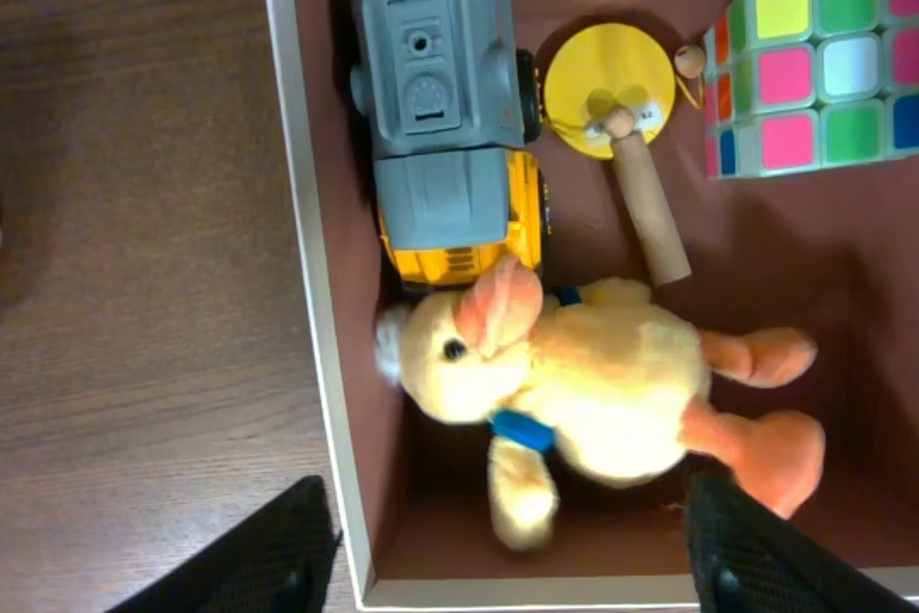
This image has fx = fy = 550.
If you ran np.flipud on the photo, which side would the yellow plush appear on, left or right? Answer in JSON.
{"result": "right"}
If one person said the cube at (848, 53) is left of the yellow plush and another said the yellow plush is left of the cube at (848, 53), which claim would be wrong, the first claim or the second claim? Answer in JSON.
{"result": "the first claim"}
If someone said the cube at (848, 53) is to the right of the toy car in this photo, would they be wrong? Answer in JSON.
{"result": "no"}
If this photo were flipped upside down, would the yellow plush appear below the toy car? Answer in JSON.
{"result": "no"}
